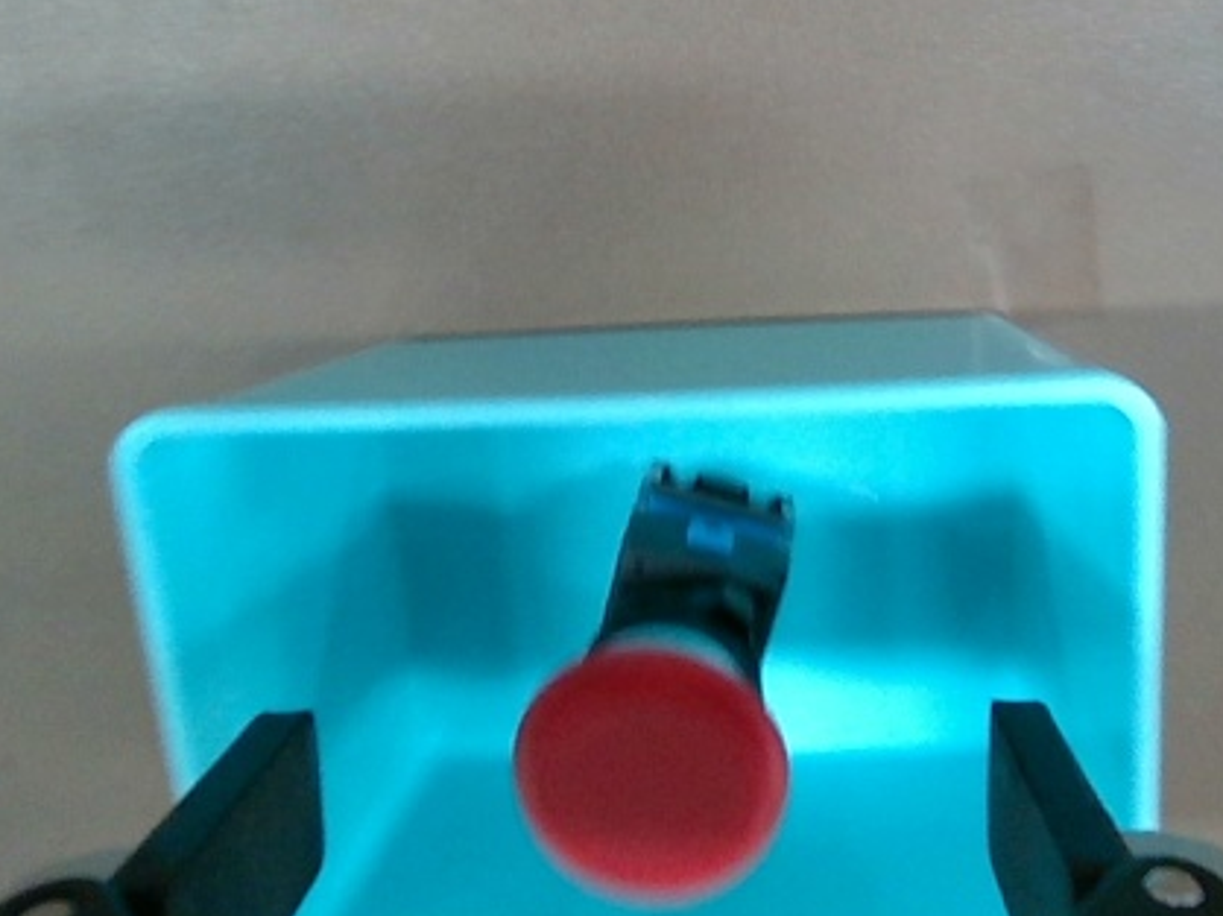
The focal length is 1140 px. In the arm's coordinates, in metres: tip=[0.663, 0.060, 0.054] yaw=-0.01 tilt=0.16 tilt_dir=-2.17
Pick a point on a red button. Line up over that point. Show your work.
Red button: pixel (648, 747)
Going straight down, the gripper lands at: (660, 734)
Gap right in the image ≈ 0.000 m
Gap up in the image ≈ 0.003 m
Image right, in the arm's axes = (cos(yaw), sin(yaw)) = (cos(-0.01), sin(-0.01)) = (1.000, -0.010)
Image up, in the arm's axes = (-sin(yaw), cos(yaw)) = (0.010, 1.000)
Move = gap right * image right + gap up * image up = 0.000 * (1.000, -0.010) + 0.003 * (0.010, 1.000) = (0.000, 0.003) m
Goal = tip + move = (0.663, 0.060) + (0.000, 0.003) = (0.663, 0.063) m
Length of the move = sqrt(0.000^2 + 0.003^2) = 0.003 m
Lined up to begin with (within 0.02 m)? 0.003 < 0.02, so yes
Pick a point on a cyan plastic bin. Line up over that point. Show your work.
Cyan plastic bin: pixel (375, 542)
Going straight down, the gripper lands at: (660, 734)
Gap right in the image ≈ -0.067 m
Gap up in the image ≈ 0.001 m
Image right, in the arm's axes = (cos(yaw), sin(yaw)) = (cos(-0.01), sin(-0.01)) = (1.000, -0.010)
Image up, in the arm's axes = (-sin(yaw), cos(yaw)) = (0.010, 1.000)
Move = gap right * image right + gap up * image up = -0.067 * (1.000, -0.010) + 0.001 * (0.010, 1.000) = (-0.067, 0.002) m
Goal = tip + move = (0.663, 0.060) + (-0.067, 0.002) = (0.596, 0.062) m
Length of the move = sqrt((-0.067)^2 + 0.002^2) = 0.067 m
Lined up to begin with (within 0.02 m)? 0.067 >= 0.02, so no
